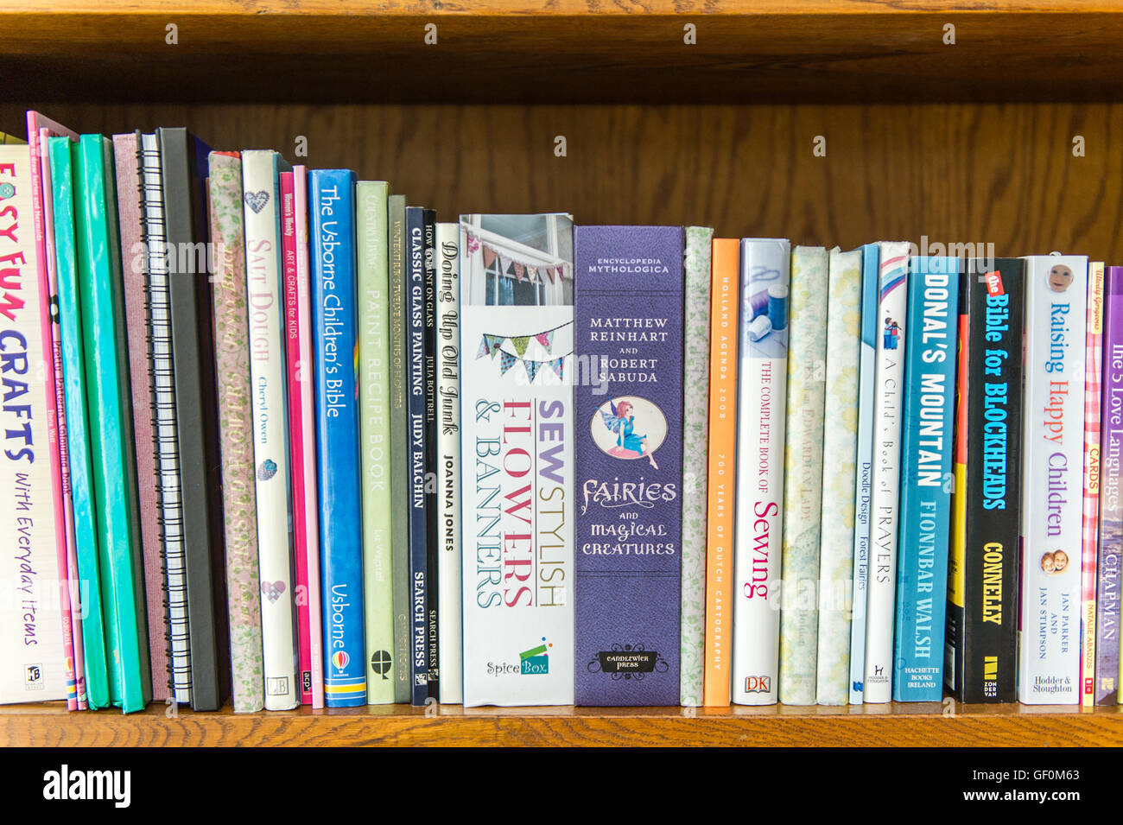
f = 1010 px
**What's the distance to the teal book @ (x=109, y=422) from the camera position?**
Looks like 51.8cm.

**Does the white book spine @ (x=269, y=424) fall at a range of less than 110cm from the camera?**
yes

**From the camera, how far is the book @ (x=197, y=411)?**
About 51.8cm.

